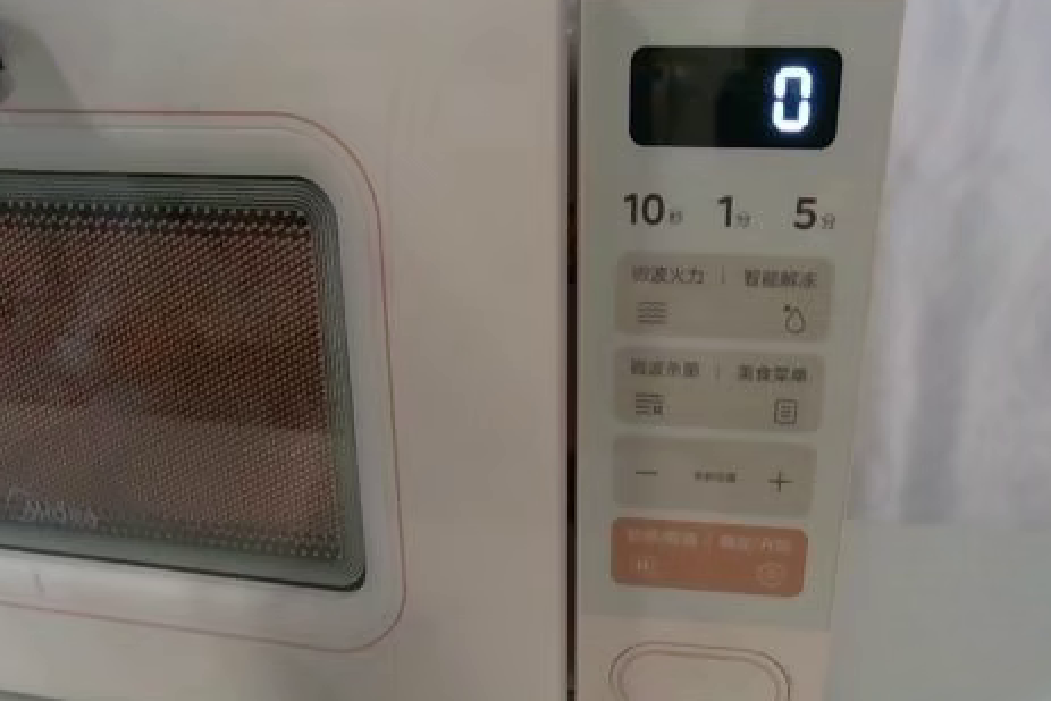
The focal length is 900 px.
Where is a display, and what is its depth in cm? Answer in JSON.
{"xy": [736, 94], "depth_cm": 22.6}
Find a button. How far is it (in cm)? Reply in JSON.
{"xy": [702, 686], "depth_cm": 29.2}
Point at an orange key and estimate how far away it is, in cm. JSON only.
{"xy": [713, 559], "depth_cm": 27.4}
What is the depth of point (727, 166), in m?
0.232
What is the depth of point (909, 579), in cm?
45.0
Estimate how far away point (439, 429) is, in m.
0.271
